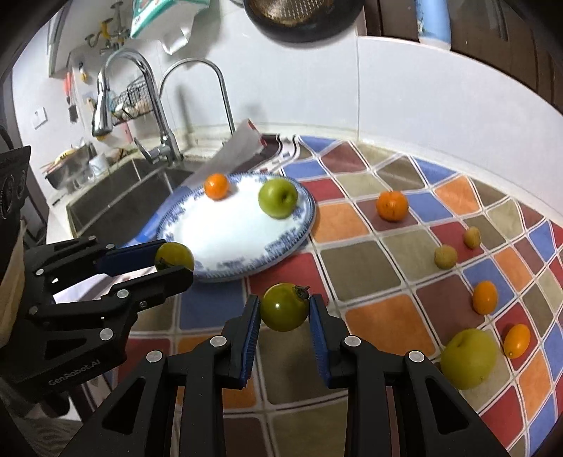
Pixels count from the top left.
The gripper is over the green apple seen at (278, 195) and must go to the tap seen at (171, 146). Which way across the image should it move, left or right?
Answer: Left
Suppose a light puff of air blows the green apple slightly toward the camera's right. Do the green apple and the tap end up closer together or further apart?
Answer: Further apart
Suppose you trimmed away the right half of the picture. Would most of the small orange seen at (391, 205) remain?
Answer: No
